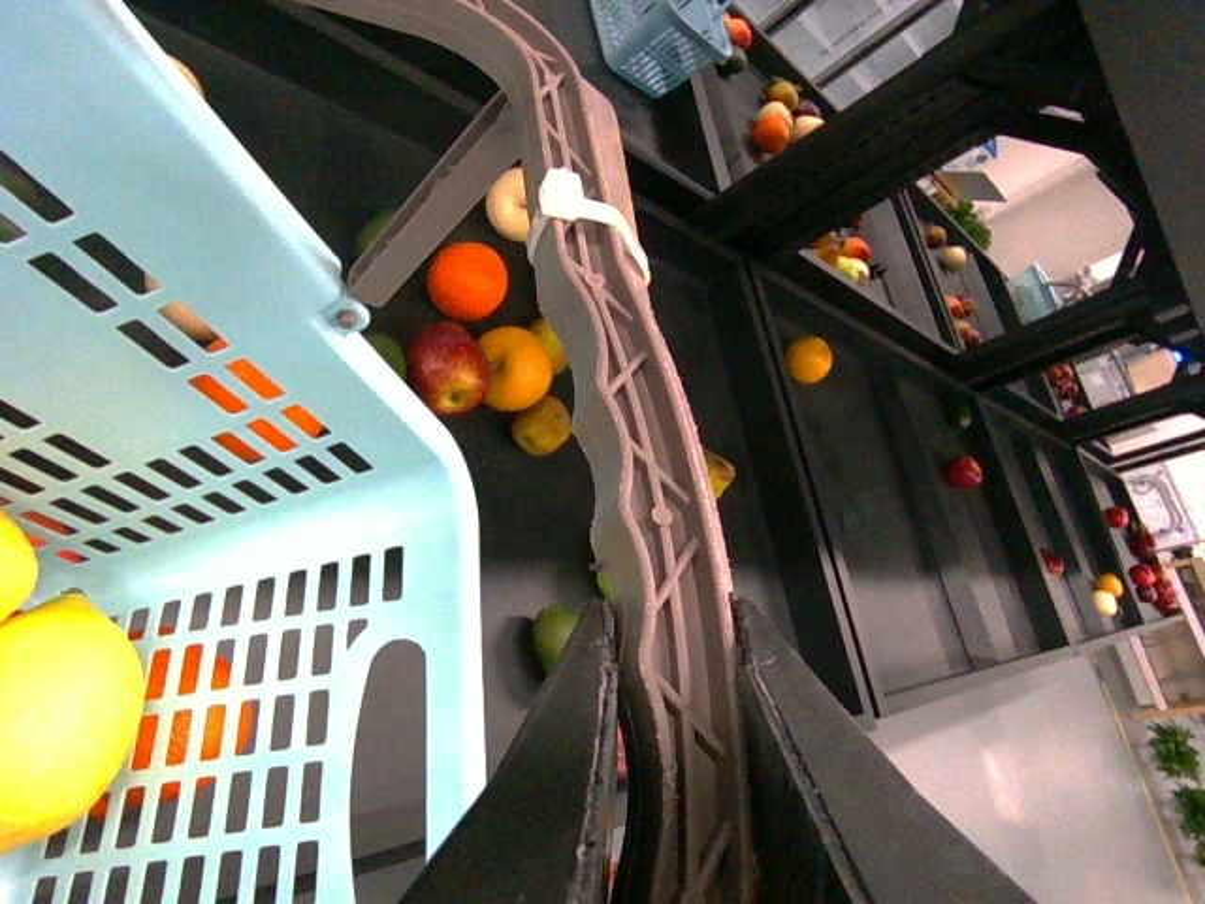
Suppose someone insists the orange @ [465, 277] is not farther from the camera than the lemon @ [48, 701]. Are they wrong or right?
1: wrong 2: right
-> 1
Does the lemon fail to be nearer the lens than the orange @ [465, 277]?
1: no 2: yes
-> 1
Which side of the lemon is the midpoint between the lemon and the orange @ [465, 277], left or right?
1: left 2: right
-> 2
From the viewpoint of someone looking back toward the camera, is the orange @ [465, 277] right of the lemon?
1: no 2: yes
-> 1
Does a band rising from the image's bottom edge touch the orange @ [465, 277] before it touches the lemon?
1: yes 2: no
-> 2
Which side of the turquoise basket @ [249, 494] would you tap to send it toward the middle of the picture, left or right?
1: left 2: right
-> 1
